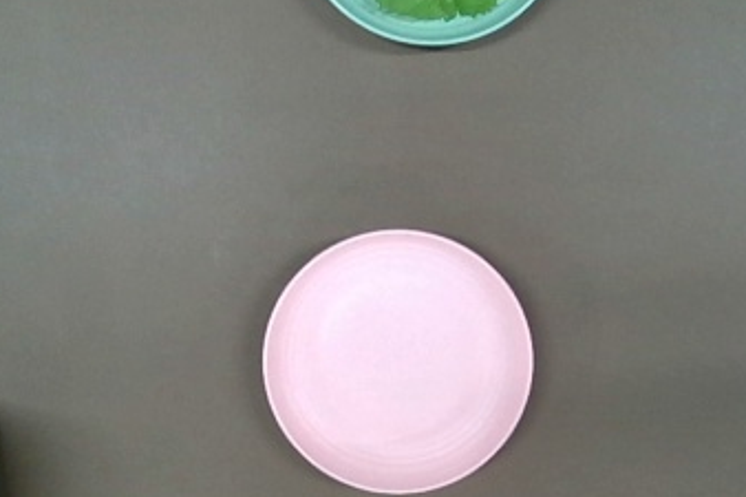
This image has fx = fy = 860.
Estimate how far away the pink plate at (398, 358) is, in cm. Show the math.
Actual span ≈ 20.4 cm
Edges: (263, 362), (533, 362)
Apparent span = 533 - 263 = 270 px
Depth = focal length * actual span / apparent span = 860 * 20.4 / 270 = 65.0 cm
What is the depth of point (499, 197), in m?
0.651
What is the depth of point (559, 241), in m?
0.656
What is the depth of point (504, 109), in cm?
64.3
